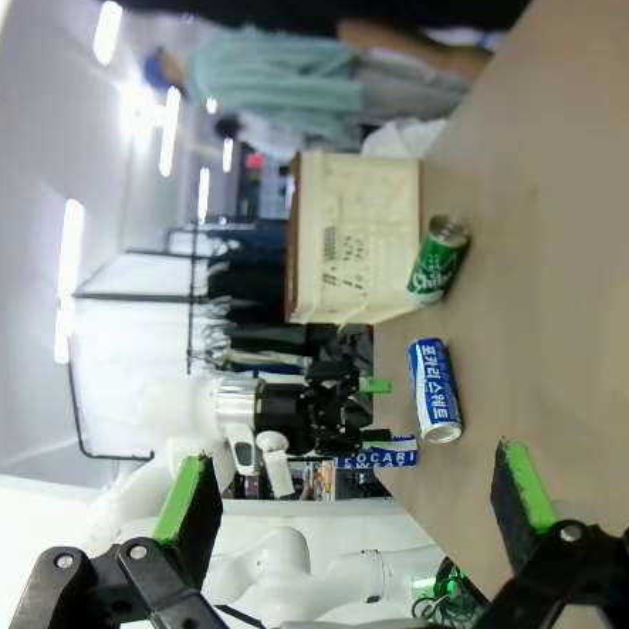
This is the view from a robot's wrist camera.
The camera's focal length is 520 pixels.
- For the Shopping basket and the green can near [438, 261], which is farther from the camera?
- the Shopping basket
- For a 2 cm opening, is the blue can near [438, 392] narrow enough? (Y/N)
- N
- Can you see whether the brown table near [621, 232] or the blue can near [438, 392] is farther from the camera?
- the blue can
